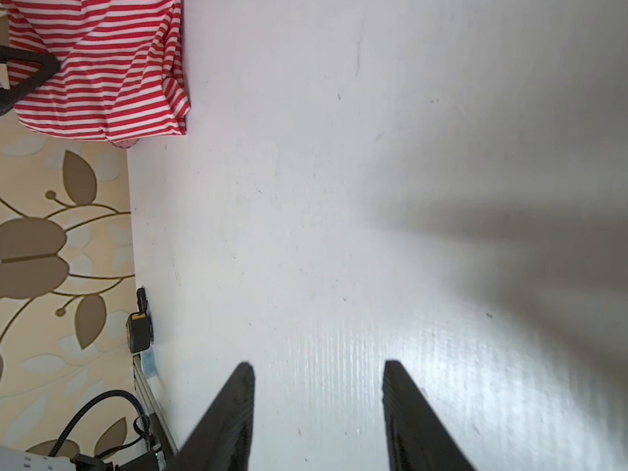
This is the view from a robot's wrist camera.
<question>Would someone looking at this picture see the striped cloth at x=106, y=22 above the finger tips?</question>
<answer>Yes</answer>
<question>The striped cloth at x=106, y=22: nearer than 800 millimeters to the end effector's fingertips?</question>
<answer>Yes</answer>
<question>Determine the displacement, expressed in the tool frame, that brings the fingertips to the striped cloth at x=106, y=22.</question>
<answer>Left 236 millimeters, up 107 millimeters and forward 338 millimeters</answer>
